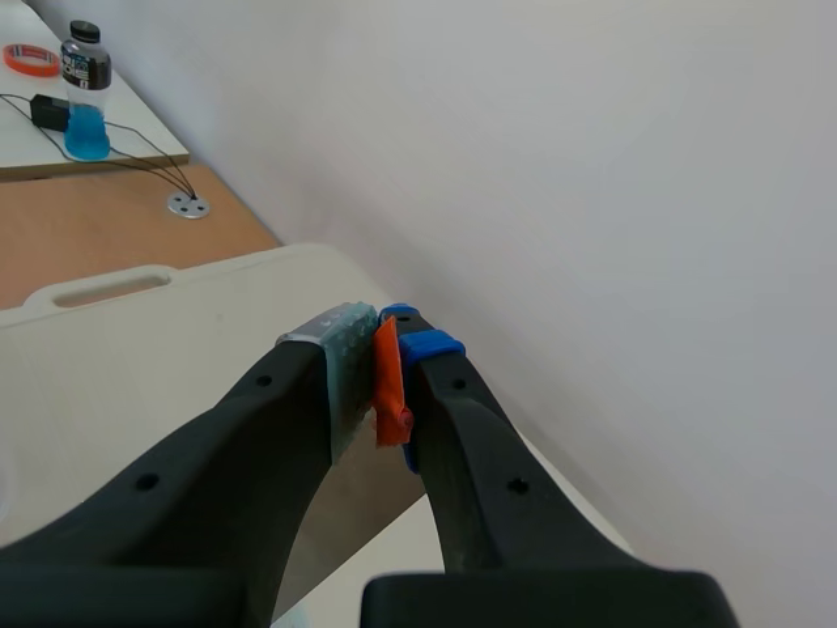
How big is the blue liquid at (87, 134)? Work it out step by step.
Physical span ≈ 9.0 cm
Edges: (87, 105), (87, 158)
Span in the image = 158 - 105 = 53 px
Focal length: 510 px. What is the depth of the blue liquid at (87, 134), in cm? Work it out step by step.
Distance from the camera = focal length · physical span / span in the image = 510 · 9.0 / 53 = 86.6 cm
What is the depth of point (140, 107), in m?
1.051
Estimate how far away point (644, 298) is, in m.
0.572
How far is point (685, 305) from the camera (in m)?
0.546
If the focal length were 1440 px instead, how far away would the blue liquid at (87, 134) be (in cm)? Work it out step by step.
Distance from the camera = focal length · physical span / span in the image = 1440 · 9.0 / 53 = 244.5 cm
